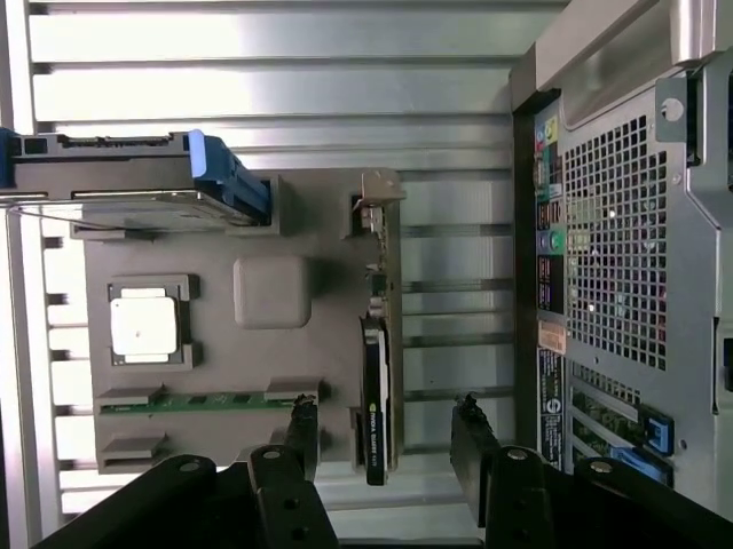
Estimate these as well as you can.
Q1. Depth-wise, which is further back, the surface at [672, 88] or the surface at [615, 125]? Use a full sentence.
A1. Ranking the surface at [672, 88] and the surface at [615, 125] by depth, the farther comes out as the surface at [615, 125].

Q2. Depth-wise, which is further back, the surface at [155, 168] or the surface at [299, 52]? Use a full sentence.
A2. Ranking the surface at [155, 168] and the surface at [299, 52] by depth, the farther comes out as the surface at [299, 52].

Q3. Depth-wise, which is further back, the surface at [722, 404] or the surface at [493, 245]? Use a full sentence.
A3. Ranking the surface at [722, 404] and the surface at [493, 245] by depth, the farther comes out as the surface at [493, 245].

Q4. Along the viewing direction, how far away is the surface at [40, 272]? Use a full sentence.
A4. In camera coordinates, the surface at [40, 272] has a depth of 31.4 centimetres.

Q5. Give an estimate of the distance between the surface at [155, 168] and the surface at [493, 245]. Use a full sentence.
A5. The real-world distance between the surface at [155, 168] and the surface at [493, 245] is approximately 23.5 centimetres.

